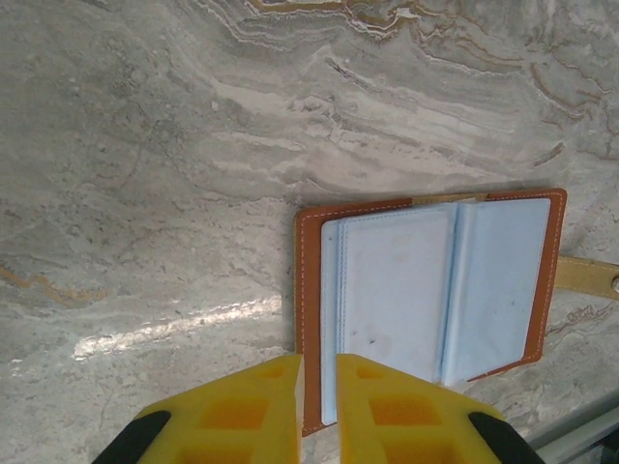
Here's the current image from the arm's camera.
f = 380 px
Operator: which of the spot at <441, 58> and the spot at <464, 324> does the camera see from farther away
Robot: spot at <464, 324>
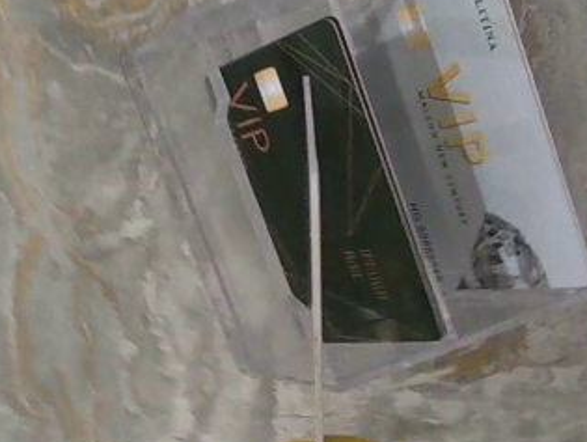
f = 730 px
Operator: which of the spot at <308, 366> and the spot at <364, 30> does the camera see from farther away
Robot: spot at <308, 366>
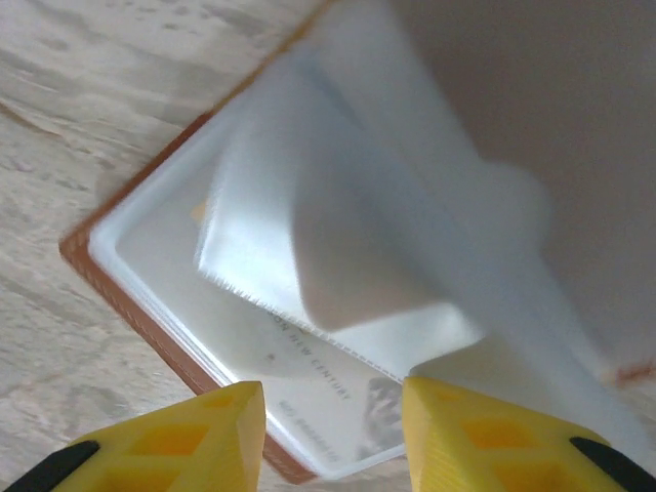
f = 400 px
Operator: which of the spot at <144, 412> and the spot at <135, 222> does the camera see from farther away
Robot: spot at <144, 412>
